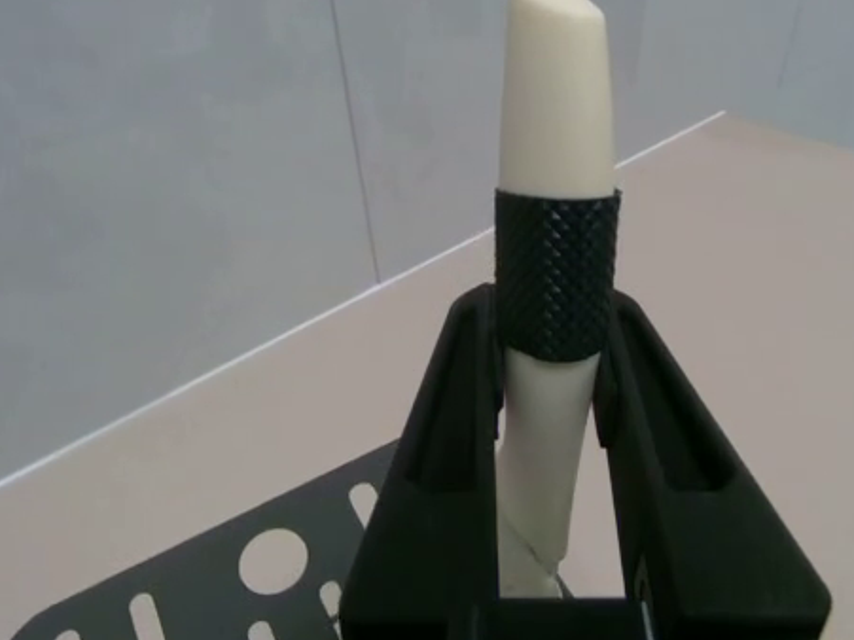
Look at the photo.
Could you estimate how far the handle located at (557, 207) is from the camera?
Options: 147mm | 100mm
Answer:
100mm
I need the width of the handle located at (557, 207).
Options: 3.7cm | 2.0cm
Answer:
2.0cm
